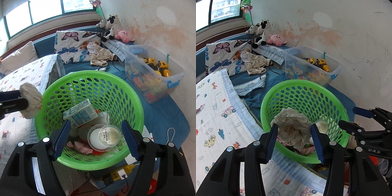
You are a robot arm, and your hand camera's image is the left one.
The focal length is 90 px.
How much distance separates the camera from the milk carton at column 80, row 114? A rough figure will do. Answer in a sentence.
The depth of the milk carton at column 80, row 114 is 30 cm.

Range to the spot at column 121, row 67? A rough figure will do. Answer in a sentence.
The spot at column 121, row 67 sits 85 cm from the camera.

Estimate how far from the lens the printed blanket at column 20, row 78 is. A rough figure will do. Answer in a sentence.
From where the picture was taken, the printed blanket at column 20, row 78 is about 35 cm away.

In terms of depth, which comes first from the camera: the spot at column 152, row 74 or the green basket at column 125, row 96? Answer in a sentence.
The nearer to the camera, of the spot at column 152, row 74 and the green basket at column 125, row 96, is the green basket at column 125, row 96.

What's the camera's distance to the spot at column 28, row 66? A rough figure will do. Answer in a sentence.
The spot at column 28, row 66 has a depth from the camera of 43 cm.

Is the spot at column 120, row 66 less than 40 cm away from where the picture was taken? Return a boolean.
False

